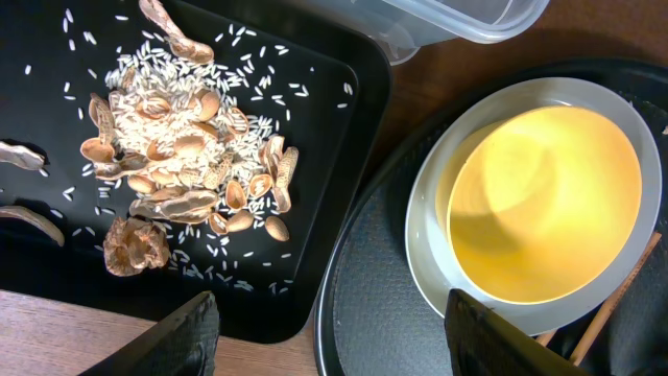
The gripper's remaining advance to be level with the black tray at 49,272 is 0.086 meters.
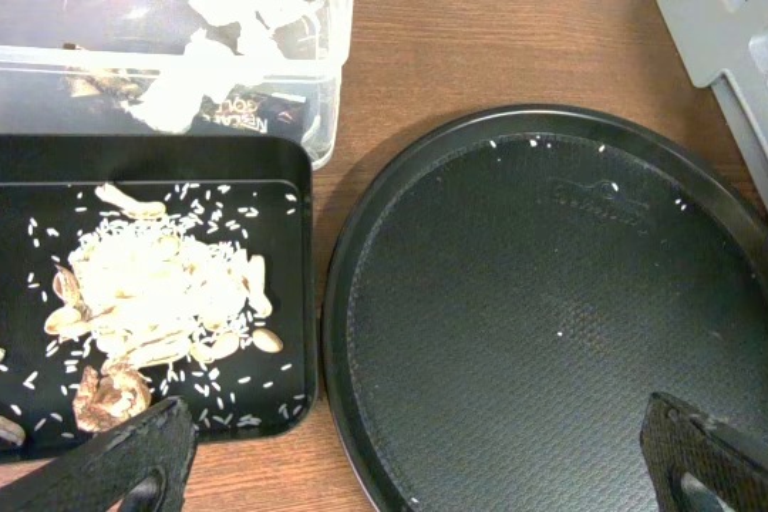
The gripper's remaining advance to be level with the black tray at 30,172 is 0.219 meters.
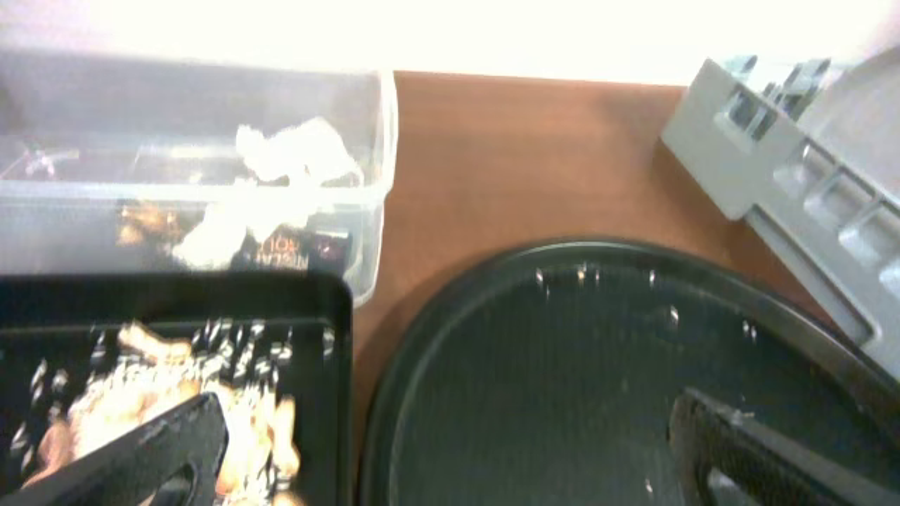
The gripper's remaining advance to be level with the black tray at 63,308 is 0.159 meters.
